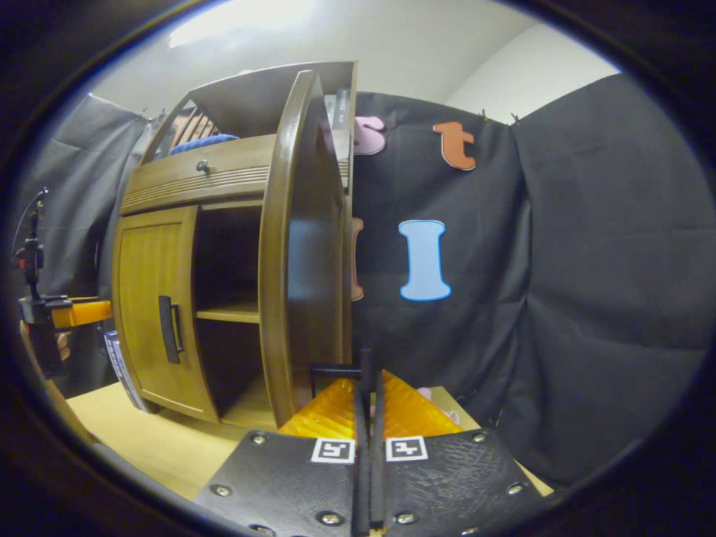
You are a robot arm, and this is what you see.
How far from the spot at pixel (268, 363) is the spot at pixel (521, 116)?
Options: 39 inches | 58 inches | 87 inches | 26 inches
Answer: 58 inches
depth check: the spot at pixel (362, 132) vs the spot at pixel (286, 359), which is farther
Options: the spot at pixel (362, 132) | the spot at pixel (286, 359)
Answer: the spot at pixel (362, 132)
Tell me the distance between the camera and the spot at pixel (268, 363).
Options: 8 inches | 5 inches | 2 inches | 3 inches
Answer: 5 inches
